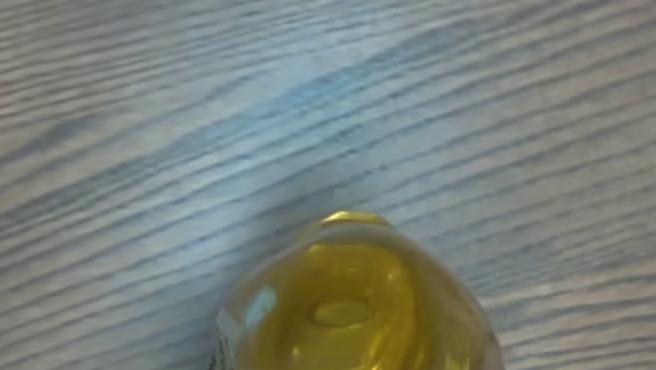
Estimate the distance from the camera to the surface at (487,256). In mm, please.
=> 261 millimeters
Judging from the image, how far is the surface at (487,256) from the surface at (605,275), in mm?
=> 54 millimeters
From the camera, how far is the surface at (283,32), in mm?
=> 260 millimeters
